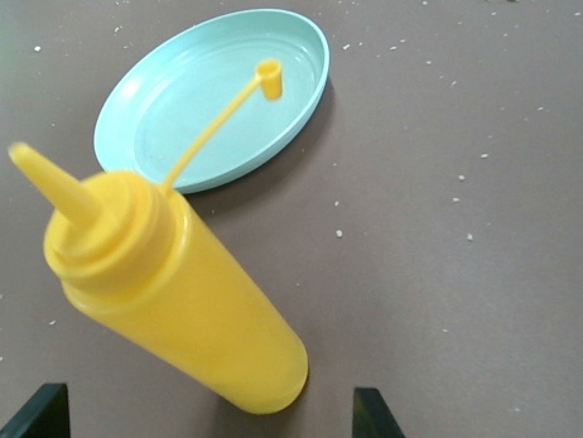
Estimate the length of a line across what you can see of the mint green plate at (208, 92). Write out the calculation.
Physical size ≈ 19.7 cm
Opposite edges: (98, 161), (327, 46)
Size in pixels = √((327 − 98)² + (161 − 46)²) = 256 px
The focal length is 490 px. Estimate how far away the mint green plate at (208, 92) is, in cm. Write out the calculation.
Distance = focal length × physical size / size in pixels = 490 × 19.7 / 256 = 37.7 cm
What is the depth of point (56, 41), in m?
0.609
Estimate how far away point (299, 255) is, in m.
0.293
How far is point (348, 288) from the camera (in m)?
0.269
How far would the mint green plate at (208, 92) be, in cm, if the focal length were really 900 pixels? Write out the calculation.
Distance = focal length × physical size / size in pixels = 900 × 19.7 / 256 = 69.3 cm
